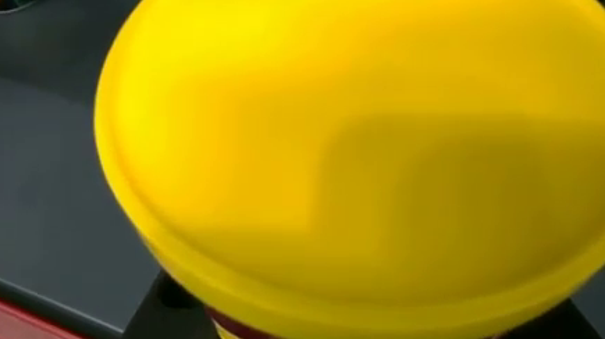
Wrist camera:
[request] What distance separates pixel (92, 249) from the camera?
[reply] 267 mm
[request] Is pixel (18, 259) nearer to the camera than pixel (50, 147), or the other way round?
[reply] pixel (18, 259)
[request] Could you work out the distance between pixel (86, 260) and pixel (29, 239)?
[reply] 41 mm
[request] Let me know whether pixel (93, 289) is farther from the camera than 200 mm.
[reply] yes
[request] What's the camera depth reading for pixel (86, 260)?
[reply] 262 mm
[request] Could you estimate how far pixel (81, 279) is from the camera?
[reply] 255 mm
